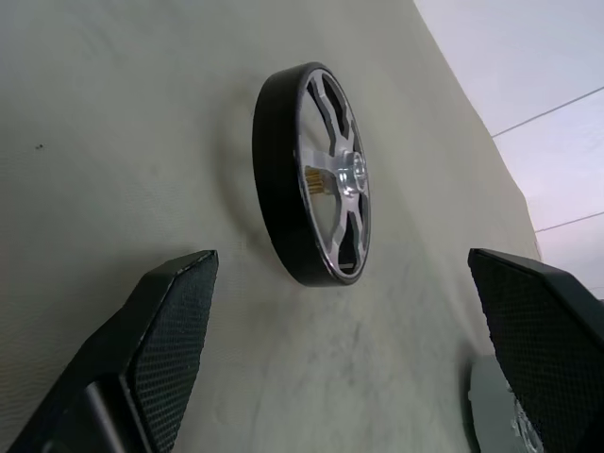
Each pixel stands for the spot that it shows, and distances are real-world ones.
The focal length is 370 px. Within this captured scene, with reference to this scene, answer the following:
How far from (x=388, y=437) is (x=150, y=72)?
0.184 meters

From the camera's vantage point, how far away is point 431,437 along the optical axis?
0.206 meters

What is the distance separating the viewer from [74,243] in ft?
0.294

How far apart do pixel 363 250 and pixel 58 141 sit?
118 mm

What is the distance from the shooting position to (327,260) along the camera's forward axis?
0.120 meters

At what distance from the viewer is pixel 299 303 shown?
15.4 cm

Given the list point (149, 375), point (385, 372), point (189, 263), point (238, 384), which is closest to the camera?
point (149, 375)

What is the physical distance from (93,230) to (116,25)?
73 millimetres

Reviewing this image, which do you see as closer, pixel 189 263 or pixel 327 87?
pixel 189 263

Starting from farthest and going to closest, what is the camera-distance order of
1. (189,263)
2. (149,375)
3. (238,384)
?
(238,384)
(189,263)
(149,375)

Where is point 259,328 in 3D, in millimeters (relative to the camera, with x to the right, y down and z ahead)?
(-16, 35, 131)

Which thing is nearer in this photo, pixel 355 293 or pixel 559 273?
pixel 559 273

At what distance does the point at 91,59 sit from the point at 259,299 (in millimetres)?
93

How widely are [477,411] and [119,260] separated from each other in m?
0.233

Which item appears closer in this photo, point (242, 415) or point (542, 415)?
point (542, 415)

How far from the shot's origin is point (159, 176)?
4.52 inches

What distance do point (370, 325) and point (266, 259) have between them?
0.080 metres

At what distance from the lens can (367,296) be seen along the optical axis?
0.201m

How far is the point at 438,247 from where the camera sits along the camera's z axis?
0.317 metres

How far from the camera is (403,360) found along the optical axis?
0.209 meters

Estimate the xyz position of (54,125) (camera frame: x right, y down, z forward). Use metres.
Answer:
(-0.065, -0.027, 0.095)

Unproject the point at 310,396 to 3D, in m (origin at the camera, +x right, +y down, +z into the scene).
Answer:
(0.002, 0.064, 0.142)

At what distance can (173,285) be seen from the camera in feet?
0.239
